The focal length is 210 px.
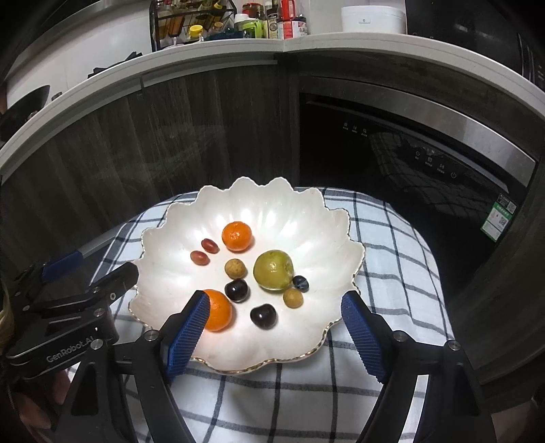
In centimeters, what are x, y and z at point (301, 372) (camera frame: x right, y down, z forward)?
(2.8, 14.5, 18.5)

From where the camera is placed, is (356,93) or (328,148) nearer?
(356,93)

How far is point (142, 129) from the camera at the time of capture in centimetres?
36.9

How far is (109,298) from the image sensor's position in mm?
97

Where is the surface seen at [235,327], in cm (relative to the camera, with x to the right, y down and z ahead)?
(-4.6, 10.6, 22.2)

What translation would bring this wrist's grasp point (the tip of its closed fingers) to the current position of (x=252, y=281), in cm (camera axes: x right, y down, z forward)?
(-3.1, 2.5, 13.9)

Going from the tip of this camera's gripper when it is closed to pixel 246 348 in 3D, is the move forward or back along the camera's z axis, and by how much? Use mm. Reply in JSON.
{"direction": "forward", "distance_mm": 69}

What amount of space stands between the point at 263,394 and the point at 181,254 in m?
0.223

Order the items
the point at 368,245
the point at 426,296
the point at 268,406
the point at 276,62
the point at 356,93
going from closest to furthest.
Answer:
the point at 268,406, the point at 426,296, the point at 368,245, the point at 356,93, the point at 276,62

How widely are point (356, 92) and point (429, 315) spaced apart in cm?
43.9

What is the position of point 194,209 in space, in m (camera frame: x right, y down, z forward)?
(-0.129, -0.040, 0.316)

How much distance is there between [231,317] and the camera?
218 millimetres

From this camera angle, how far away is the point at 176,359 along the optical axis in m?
0.068

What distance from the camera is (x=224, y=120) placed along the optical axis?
1.565 ft

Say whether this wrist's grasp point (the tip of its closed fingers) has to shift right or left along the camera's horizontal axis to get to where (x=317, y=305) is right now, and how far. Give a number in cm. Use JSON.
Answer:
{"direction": "right", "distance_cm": 4.7}

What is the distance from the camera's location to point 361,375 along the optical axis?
172 mm

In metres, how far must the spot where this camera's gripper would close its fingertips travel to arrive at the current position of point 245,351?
0.110

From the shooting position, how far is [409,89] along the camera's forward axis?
0.838 feet

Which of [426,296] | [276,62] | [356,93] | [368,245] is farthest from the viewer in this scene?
[276,62]

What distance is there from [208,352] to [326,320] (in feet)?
0.399

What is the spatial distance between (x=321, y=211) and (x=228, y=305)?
17.4cm

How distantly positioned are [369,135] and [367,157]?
0.179ft

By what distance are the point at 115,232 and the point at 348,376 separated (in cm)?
60.9

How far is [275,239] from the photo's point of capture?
0.319 metres

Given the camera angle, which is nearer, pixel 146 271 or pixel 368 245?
pixel 146 271

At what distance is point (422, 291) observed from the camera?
22.9cm

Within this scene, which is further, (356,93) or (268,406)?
(356,93)
